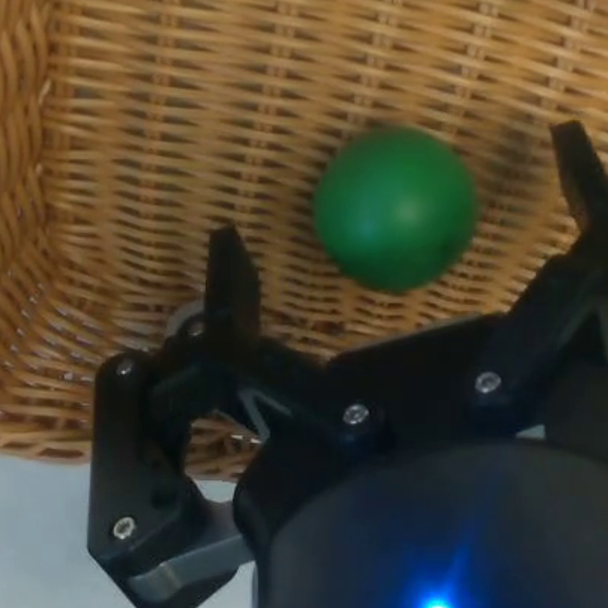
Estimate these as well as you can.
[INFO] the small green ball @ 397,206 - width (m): 0.04
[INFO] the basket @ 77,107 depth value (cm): 25
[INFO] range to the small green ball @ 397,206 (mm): 229
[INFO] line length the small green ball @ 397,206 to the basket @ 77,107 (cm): 9
